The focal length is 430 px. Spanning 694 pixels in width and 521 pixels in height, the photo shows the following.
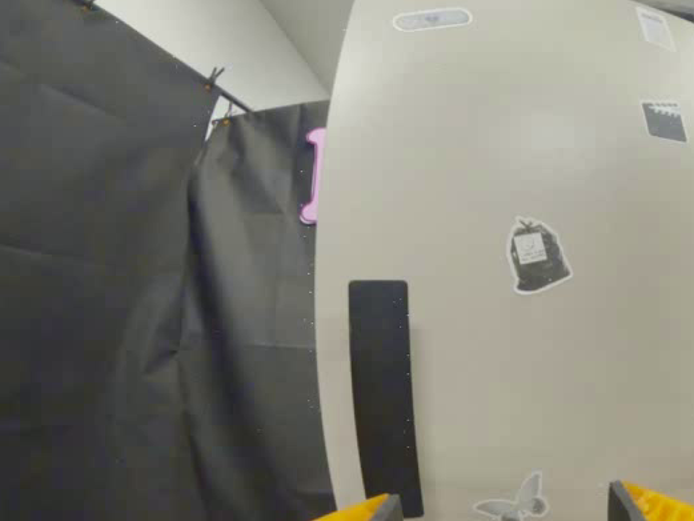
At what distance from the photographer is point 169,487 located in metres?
0.87

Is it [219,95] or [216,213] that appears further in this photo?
[219,95]

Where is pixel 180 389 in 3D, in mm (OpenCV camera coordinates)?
(-467, 367, 1031)

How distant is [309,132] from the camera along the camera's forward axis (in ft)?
4.13

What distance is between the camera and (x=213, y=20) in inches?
75.43

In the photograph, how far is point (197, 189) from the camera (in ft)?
4.01

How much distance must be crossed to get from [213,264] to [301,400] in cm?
46.5

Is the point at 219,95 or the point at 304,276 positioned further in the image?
the point at 219,95

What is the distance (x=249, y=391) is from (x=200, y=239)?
47.9cm

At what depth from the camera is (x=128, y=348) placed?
93.4 centimetres

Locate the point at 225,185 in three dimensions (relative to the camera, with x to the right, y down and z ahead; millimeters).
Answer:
(-376, -246, 1236)

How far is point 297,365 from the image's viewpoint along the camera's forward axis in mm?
1005

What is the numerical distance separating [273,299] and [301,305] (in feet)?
0.26

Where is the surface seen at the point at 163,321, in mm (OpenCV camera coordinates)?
(-502, 172, 1056)

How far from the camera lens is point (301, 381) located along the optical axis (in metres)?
0.99

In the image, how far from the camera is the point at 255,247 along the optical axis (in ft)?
3.77

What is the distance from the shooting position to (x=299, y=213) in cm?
117.5

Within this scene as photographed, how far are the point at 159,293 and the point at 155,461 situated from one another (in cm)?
47.7

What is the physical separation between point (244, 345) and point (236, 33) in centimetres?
205.9

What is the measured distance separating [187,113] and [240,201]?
411mm
